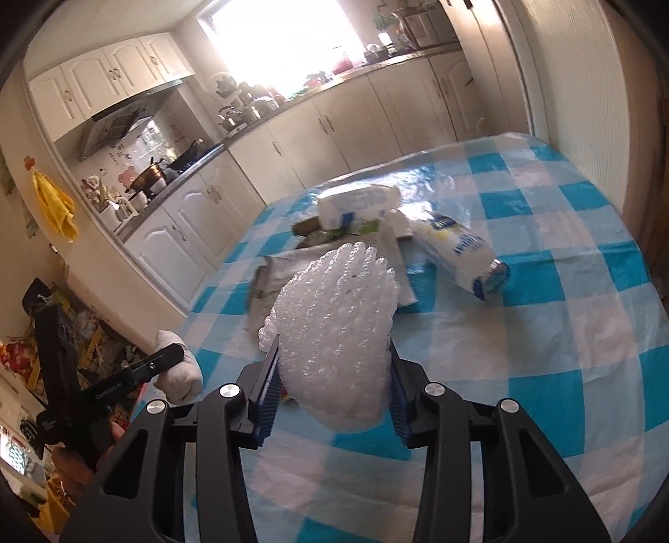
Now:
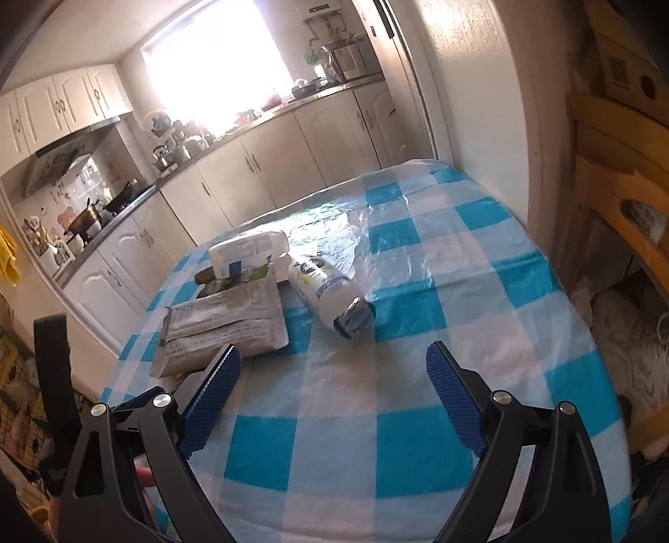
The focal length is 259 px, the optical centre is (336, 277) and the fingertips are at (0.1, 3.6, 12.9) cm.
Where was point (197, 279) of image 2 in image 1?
[294, 230]
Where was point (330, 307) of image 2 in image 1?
[470, 265]
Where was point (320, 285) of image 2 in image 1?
[458, 242]
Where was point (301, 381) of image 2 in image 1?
[429, 342]
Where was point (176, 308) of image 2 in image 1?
[277, 258]
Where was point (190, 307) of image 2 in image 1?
[294, 257]
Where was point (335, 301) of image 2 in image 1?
[476, 259]
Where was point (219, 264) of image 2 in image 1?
[331, 213]
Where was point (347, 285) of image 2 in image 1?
[484, 247]
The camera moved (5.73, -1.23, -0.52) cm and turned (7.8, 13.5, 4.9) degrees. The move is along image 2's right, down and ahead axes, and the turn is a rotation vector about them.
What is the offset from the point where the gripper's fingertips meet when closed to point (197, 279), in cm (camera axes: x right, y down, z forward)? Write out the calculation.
Match in image 1: (294, 230)
Lens distortion: too large to triangulate
Depth by eye ≈ 31.4 cm
Right of the camera ≈ -18.8 cm
Down from the camera ≈ 0.4 cm
Offset = (right, down, depth) − fingertips = (-18.8, 0.4, 31.4) − (0.1, 3.6, 12.9) = (-18.9, -3.2, 18.5) cm
If I closed now, would that point be between the fingertips? no
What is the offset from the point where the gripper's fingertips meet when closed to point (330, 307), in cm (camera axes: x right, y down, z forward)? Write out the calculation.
Match in image 1: (470, 265)
Lens distortion: too large to triangulate
Depth by eye ≈ 18.5 cm
Right of the camera = (x − centre x) × depth ÷ focal length = (330 − 336) × 18.5 ÷ 259 = -0.4 cm
Down from the camera = (y − centre y) × depth ÷ focal length = (307 − 277) × 18.5 ÷ 259 = 2.1 cm
Offset = (right, down, depth) − fingertips = (-0.4, 2.1, 18.5) − (0.1, 3.6, 12.9) = (-0.5, -1.5, 5.6) cm
If I closed now, would that point be between the fingertips? no
